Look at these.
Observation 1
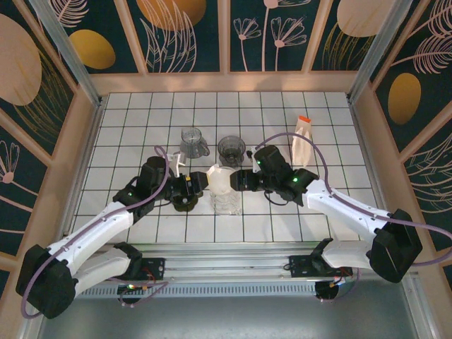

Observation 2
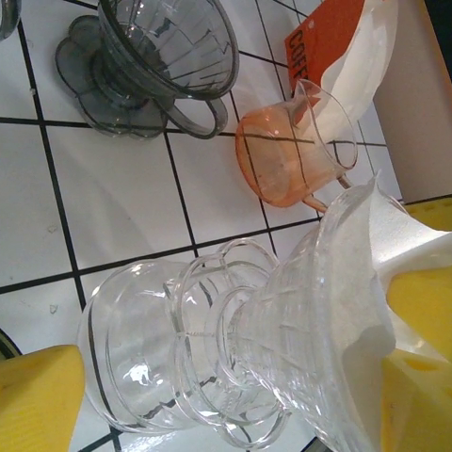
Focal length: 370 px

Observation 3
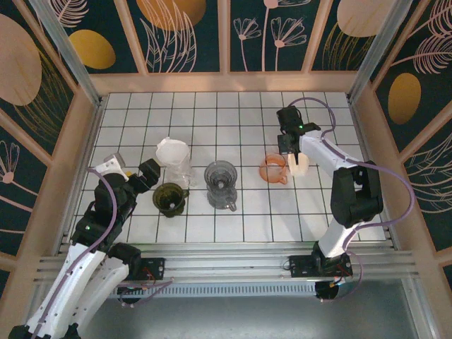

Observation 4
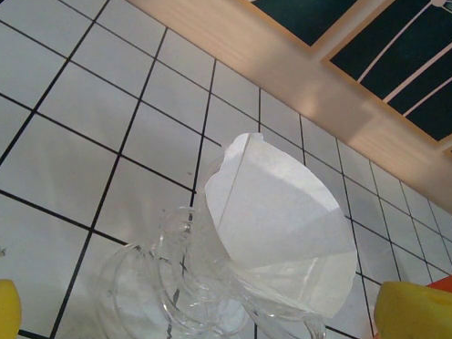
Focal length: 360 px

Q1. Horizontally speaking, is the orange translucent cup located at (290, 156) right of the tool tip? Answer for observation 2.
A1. yes

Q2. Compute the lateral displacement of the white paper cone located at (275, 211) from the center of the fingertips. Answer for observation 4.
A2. Just about 5.3 centimetres to the right.

